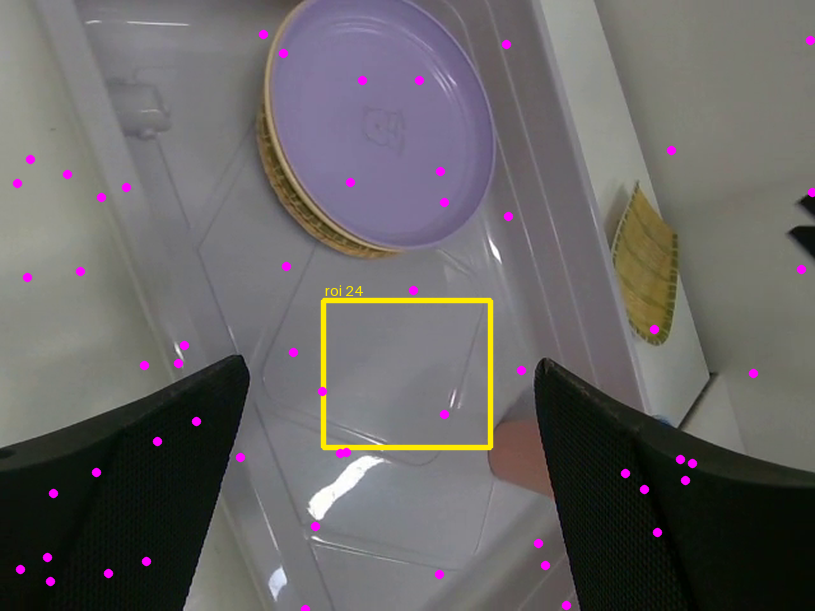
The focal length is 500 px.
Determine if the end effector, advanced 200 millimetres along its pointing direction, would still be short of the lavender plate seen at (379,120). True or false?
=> True.
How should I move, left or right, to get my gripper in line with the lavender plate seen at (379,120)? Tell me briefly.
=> Looks like left.
